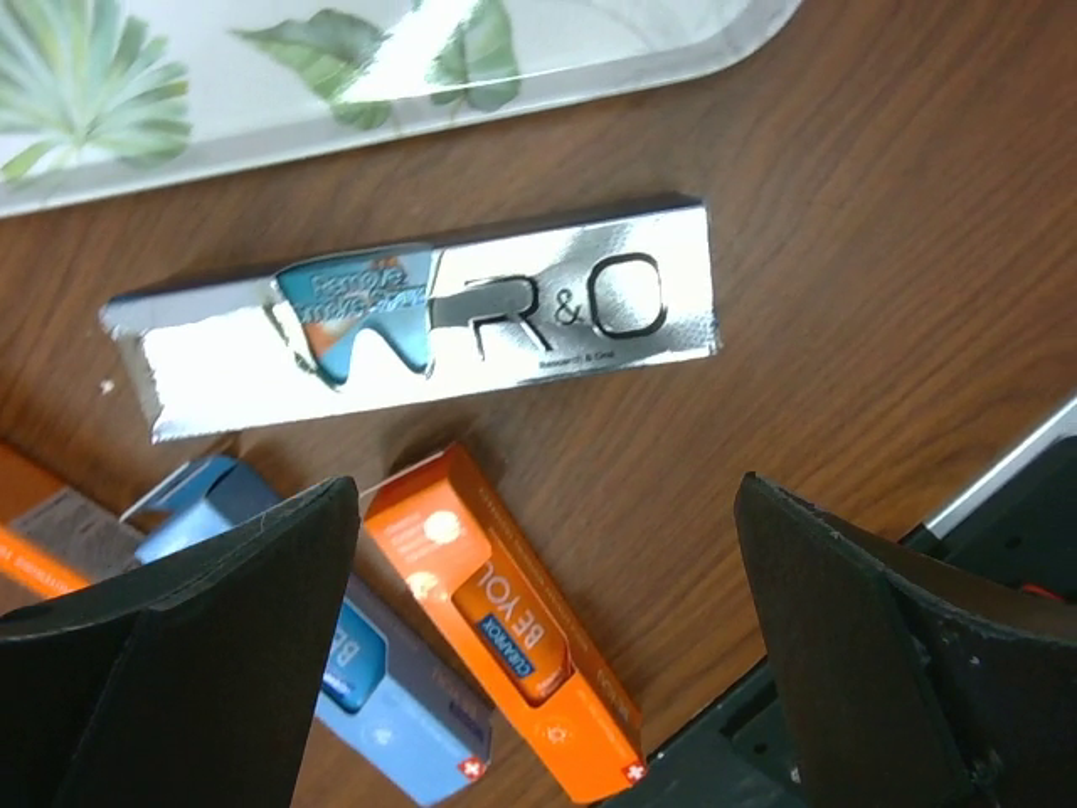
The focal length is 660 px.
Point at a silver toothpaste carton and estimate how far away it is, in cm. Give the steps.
Pixel: (440, 318)
Opposite edges: (128, 370), (711, 273)
Apparent size = √((711 - 128)² + (370 - 273)²) = 591 px
Physical size ≈ 18.3 cm
Distance from the camera = focal length × physical size / apparent size = 660 × 18.3 / 591 = 20.4 cm
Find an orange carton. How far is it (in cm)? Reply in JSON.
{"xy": [440, 522], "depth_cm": 23.3}
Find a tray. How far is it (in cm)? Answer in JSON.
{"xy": [137, 93], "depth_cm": 21.0}
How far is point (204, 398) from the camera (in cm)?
20.8
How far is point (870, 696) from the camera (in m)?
0.09
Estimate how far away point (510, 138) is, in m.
0.22
